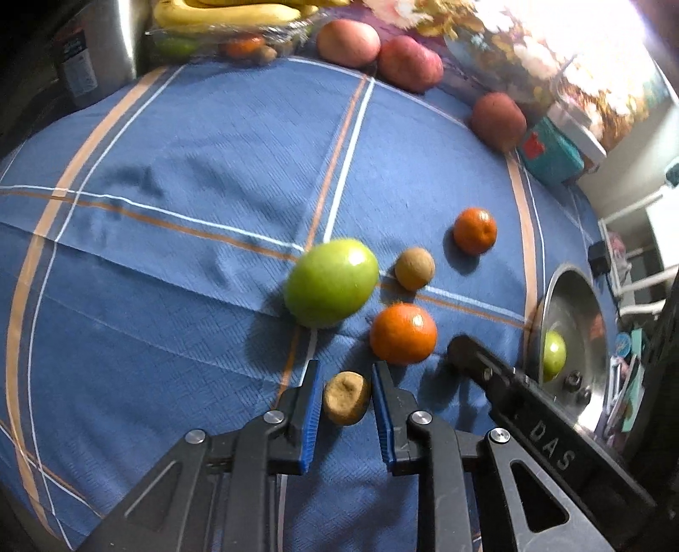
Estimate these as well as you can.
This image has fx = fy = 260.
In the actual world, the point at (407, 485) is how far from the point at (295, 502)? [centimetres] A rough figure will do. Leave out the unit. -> 7
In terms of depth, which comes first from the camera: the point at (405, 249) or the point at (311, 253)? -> point at (311, 253)
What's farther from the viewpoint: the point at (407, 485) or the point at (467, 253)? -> point at (467, 253)
